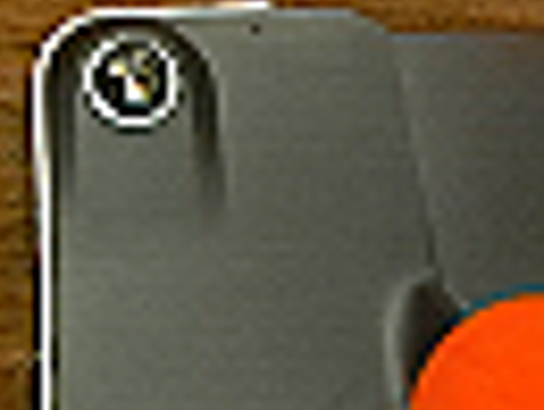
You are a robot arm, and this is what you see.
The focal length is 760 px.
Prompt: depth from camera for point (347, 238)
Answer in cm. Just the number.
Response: 46

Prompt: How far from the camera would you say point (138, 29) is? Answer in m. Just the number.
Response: 0.47

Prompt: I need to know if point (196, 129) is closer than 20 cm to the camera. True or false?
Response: False

